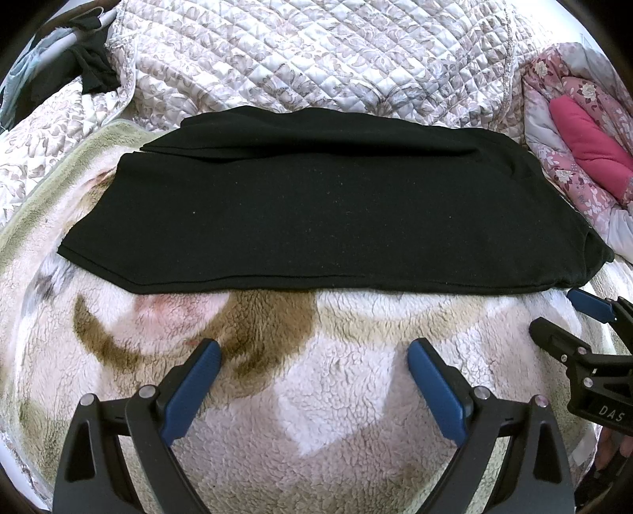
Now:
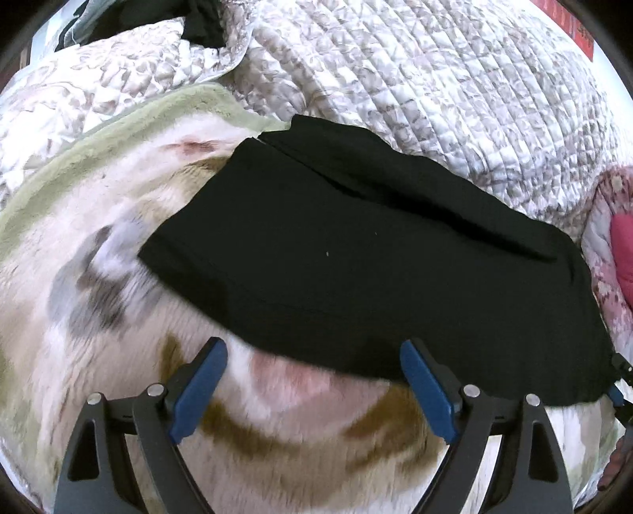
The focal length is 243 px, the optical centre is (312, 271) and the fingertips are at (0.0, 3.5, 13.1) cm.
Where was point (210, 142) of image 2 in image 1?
[113, 168]
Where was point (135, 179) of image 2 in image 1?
[66, 214]
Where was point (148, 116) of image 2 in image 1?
[68, 166]
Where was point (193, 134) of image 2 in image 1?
[105, 167]
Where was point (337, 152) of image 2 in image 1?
[203, 134]
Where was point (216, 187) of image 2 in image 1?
[108, 195]
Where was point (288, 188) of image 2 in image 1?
[160, 177]
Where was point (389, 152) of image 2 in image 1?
[261, 116]
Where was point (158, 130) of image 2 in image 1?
[78, 174]
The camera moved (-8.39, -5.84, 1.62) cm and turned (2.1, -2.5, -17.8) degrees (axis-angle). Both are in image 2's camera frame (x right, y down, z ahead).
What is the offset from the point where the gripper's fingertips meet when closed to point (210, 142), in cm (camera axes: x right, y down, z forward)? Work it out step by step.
In image 1: (113, 168)
Lens distortion: too large to triangulate
Depth by eye ≈ 21.0 cm
Right of the camera ≈ -10.5 cm
Down from the camera ≈ -13.3 cm
Offset = (right, down, depth) − fingertips = (-10.5, -13.3, 21.0) − (0.0, 3.5, 13.1) = (-10.5, -16.8, 7.9) cm
If I closed now, would that point be between the fingertips? no
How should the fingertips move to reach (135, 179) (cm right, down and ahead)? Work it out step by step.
In image 1: (66, 214)
Lens distortion: too large to triangulate
Depth by eye ≈ 15.5 cm
Right of the camera ≈ -15.1 cm
Down from the camera ≈ -7.9 cm
Offset = (right, down, depth) − fingertips = (-15.1, -7.9, 15.5) − (0.0, 3.5, 13.1) = (-15.1, -11.4, 2.4) cm
If I closed now, would that point be between the fingertips? no
